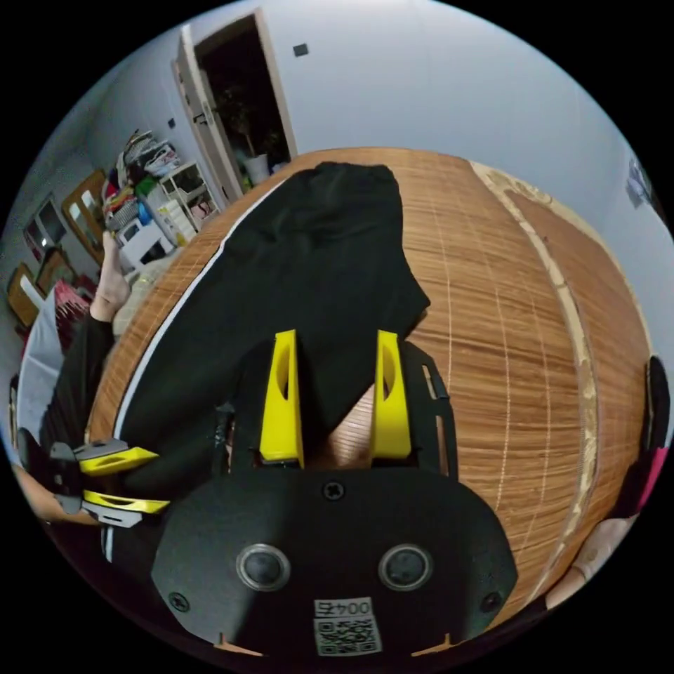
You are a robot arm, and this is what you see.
**Camera distance of the spot at pixel column 479, row 201 in millimetres? A rough figure will do.**
311 millimetres.

**Could you estimate how far the spot at pixel column 258, row 196 is from the camera in millimetres? A rough figure will do.**
427 millimetres.

**Please determine whether the spot at pixel column 213, row 201 is closer to the camera than the spot at pixel column 371, row 305. (yes/no)**
No.

**What's the distance to the spot at pixel column 484, row 382 from the camera position in millimetres? A rough figure will do.**
151 millimetres.

**Taking depth into account, what's the distance between the spot at pixel column 258, row 196 and the spot at pixel column 510, row 391 in millimetres? A rough figure will do.**
656 millimetres.

**Any idea how far the spot at pixel column 479, row 201 is from the spot at pixel column 484, row 382 in millimetres? A rough figure will do.**
433 millimetres.

**For this image, determine the depth of the spot at pixel column 510, row 391. (Unit: millimetres) A rough figure will do.**
141 millimetres.

**Next, the distance between the spot at pixel column 484, row 347 and the spot at pixel column 371, row 305. (Unit: millimetres) A rough figure will do.**
125 millimetres.

